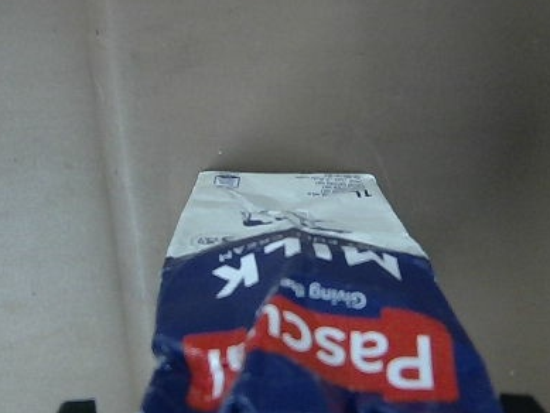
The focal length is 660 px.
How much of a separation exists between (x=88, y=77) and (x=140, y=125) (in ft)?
0.10

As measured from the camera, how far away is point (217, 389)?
0.12 m

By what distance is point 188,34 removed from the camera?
0.26m

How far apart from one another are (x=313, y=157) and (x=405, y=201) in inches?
1.73

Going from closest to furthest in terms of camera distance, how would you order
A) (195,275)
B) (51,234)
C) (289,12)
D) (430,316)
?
(430,316), (195,275), (289,12), (51,234)

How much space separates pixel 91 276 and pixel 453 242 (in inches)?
6.27

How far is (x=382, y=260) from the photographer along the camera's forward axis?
0.15 meters

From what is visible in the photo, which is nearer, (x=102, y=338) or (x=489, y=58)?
(x=489, y=58)

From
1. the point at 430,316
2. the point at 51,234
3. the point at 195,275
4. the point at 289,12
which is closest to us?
the point at 430,316

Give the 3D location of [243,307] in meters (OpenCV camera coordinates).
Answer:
(-0.006, 0.021, 0.136)

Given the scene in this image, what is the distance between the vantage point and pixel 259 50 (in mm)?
267

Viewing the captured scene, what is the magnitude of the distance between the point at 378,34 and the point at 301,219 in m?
0.11

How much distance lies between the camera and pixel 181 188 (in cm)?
28.1

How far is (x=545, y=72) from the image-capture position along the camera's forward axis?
0.894 feet

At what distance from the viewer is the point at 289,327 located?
0.12m

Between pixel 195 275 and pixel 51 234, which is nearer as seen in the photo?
pixel 195 275

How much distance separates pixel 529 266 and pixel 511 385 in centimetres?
5.7

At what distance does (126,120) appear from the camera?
0.27 m

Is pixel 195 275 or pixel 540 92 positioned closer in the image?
pixel 195 275

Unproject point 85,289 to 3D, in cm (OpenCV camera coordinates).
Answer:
(-8.4, 3.7, 29.1)

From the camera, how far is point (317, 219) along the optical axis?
0.20m

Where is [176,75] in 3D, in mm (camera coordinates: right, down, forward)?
(-41, -54, 268)

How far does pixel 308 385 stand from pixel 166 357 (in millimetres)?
30
